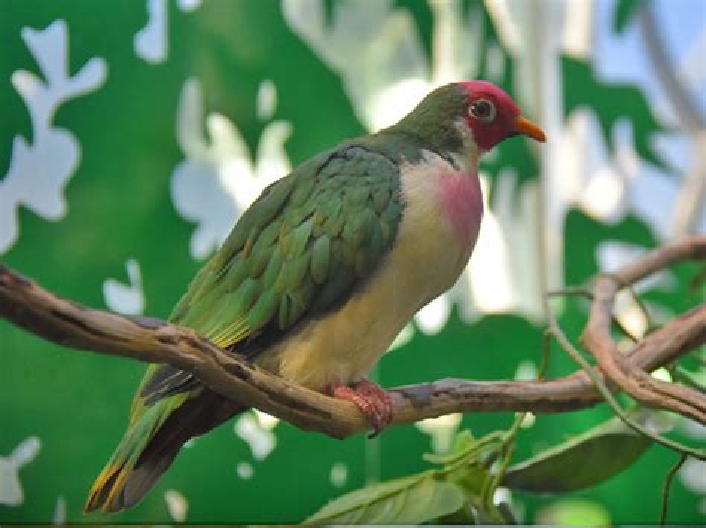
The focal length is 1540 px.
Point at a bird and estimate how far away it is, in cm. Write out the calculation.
Pixel: (326, 272)
Endpoints: (85, 509), (510, 98)
Apparent size = sqrt((510 - 85)**2 + (509 - 98)**2) = 591 px
Actual size ~ 23.0 cm
Distance from the camera = focal length * actual size / apparent size = 1540 * 23.0 / 591 = 59.9 cm
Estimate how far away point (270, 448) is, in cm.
69.8
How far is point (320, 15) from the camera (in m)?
0.73
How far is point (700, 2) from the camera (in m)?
0.83
